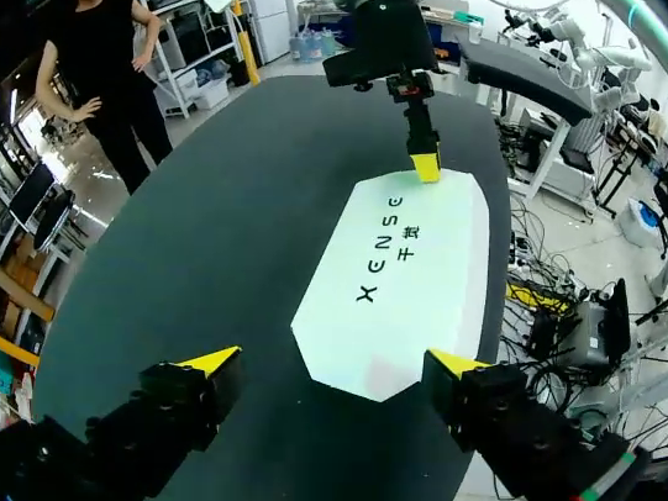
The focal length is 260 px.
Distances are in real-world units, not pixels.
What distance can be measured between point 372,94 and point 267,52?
3.814 m

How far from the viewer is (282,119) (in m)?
0.503

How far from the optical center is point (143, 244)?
0.346 m

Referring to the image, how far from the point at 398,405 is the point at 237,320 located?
191 mm

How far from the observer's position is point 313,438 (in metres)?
0.197

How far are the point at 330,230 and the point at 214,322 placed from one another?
0.180m

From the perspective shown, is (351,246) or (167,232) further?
(167,232)

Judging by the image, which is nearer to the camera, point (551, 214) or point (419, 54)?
point (419, 54)

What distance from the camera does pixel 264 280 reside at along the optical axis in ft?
0.966

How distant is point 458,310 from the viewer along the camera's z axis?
0.160 m

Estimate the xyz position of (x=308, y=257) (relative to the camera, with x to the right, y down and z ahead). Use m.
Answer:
(-0.030, 0.008, 0.306)

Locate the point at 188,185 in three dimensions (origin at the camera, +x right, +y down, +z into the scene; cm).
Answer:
(-26.4, -12.0, 41.2)

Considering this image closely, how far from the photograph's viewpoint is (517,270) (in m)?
1.037

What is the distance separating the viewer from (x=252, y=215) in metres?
0.352

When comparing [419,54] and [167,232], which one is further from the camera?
[167,232]

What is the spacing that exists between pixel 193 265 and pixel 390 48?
1.101ft

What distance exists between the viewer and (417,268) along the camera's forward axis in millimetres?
196

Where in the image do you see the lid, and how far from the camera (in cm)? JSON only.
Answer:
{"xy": [406, 279], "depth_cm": 19.5}
